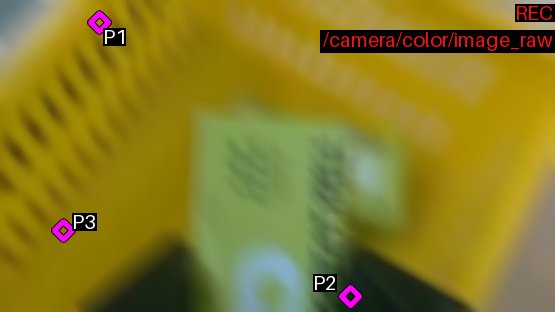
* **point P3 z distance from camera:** 19 centimeters
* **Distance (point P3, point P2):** 13 centimeters
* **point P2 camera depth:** 10 centimeters
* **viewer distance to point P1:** 17 centimeters
